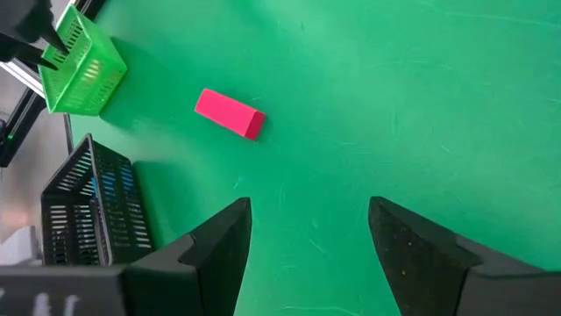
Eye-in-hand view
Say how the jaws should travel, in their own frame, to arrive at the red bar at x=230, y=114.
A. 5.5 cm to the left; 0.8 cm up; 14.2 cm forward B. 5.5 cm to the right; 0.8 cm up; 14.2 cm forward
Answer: A
